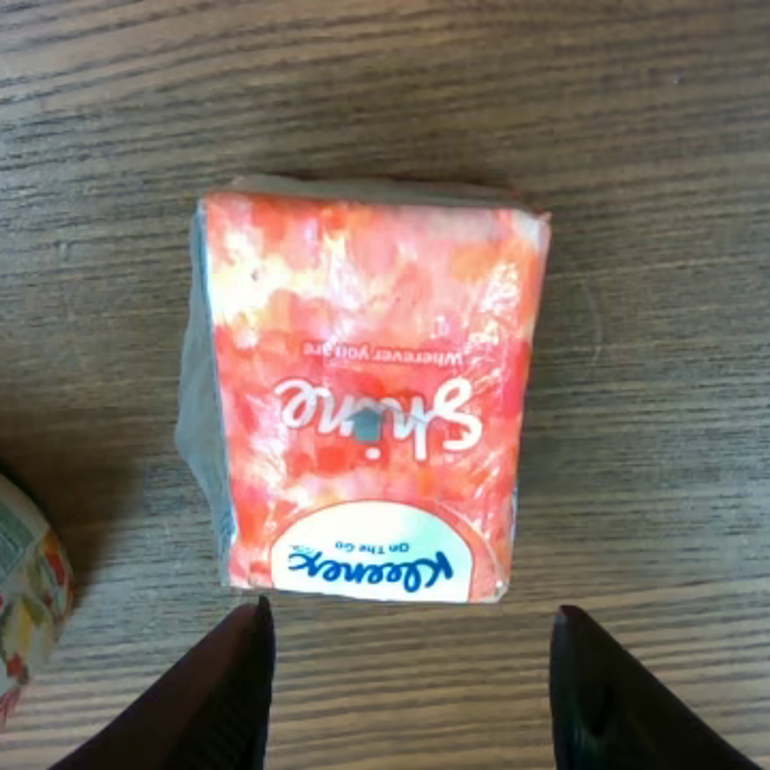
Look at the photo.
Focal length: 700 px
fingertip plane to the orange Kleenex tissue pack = 19 millimetres
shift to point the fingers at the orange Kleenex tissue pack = 6 millimetres to the left, then 29 millimetres up
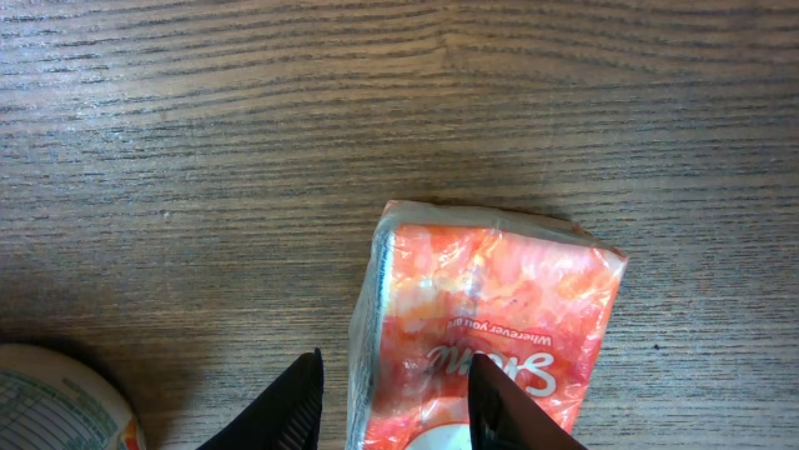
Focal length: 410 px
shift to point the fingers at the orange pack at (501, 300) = 23 millimetres to the right, then 20 millimetres up
